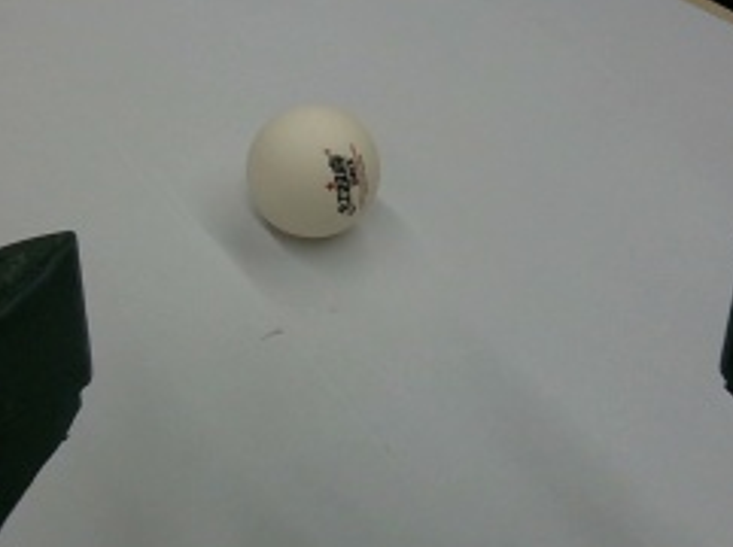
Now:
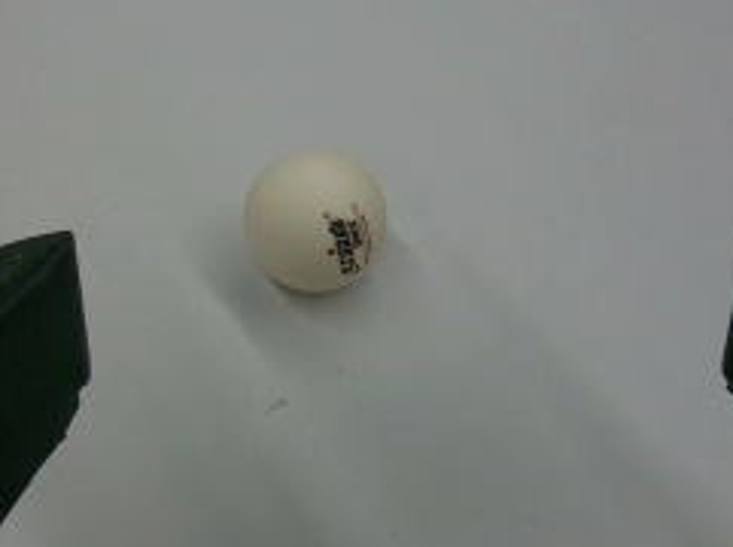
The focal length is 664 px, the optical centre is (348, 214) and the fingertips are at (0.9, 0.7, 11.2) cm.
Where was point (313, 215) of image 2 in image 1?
[314, 154]
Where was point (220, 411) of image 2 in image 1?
[218, 335]
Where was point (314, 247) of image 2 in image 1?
[314, 182]
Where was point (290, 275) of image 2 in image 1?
[286, 219]
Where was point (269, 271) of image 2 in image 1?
[266, 217]
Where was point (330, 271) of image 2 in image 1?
[325, 213]
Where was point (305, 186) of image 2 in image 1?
[308, 131]
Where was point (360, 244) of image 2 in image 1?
[357, 183]
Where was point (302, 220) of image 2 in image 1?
[303, 156]
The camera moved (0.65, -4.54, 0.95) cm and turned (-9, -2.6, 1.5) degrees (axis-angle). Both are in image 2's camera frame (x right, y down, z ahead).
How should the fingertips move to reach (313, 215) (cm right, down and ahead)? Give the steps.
In image 1: (314, 154)
Lens distortion: small
Without the rotation = (314, 154) rotated by (9, 2.6, -1.5) degrees = (341, 47)
Shift in y = 47 - 215 = -168 px
Pixels from centre = 47 - 214 = -167 px
Depth = (focal length × move down - pixels from centre × move ahead) / shift = (664 × (-4.54) - (-167) × 0.95) / (-168) = (-3014.56 - (-158.65)) / (-168) = -2855.91 / (-168) = 17.0 cm
Right of the camera = (x - centre x) × depth / focal length = (313 - 348) × 17.0 / 664 = -0.9 cm
Down from the camera = (y - centre y) × depth / focal length = (215 - 214) × 17.0 / 664 = 0.0 cm
Offset = (right, down, depth) - fingertips = (-0.9, 0.0, 17.0) - (0.9, 0.7, 11.2) = (-1.8, -0.7, 5.8) cm
If I closed now, would that point be between the fingertips? no
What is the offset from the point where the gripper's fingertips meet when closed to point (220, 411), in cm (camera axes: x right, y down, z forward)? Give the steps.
In image 1: (218, 335)
Lens distortion: small
Without the rotation = (218, 335) rotated by (9, 2.6, -1.5) degrees = (253, 232)
Shift in y = 232 - 411 = -179 px
Pixels from centre = 232 - 214 = 18 px
Depth = (focal length × move down - pixels from centre × move ahead) / shift = (664 × (-4.54) - 18 × 0.95) / (-179) = (-3014.56 - 17.1) / (-179) = -3031.66 / (-179) = 16.9 cm
Right of the camera = (x - centre x) × depth / focal length = (220 - 348) × 16.9 / 664 = -3.3 cm
Down from the camera = (y - centre y) × depth / focal length = (411 - 214) × 16.9 / 664 = 5.0 cm
Offset = (right, down, depth) - fingertips = (-3.3, 5.0, 16.9) - (0.9, 0.7, 11.2) = (-4.2, 4.3, 5.7) cm
If I closed now, would that point be between the fingertips? no
